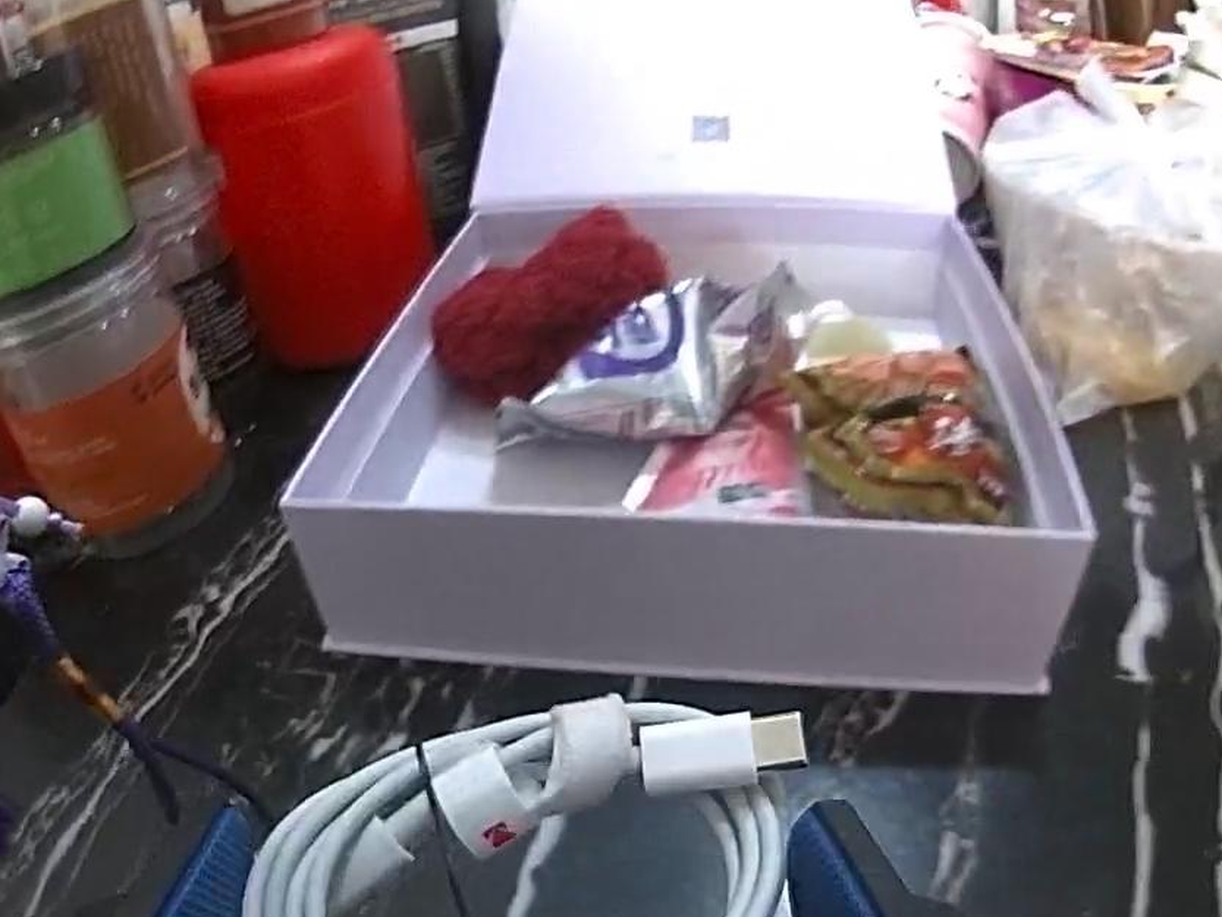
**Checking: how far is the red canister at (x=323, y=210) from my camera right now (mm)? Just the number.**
370

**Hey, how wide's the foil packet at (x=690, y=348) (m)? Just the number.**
0.052

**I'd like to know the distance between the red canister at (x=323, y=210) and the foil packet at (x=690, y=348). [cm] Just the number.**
17.7

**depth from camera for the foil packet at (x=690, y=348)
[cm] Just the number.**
31.1

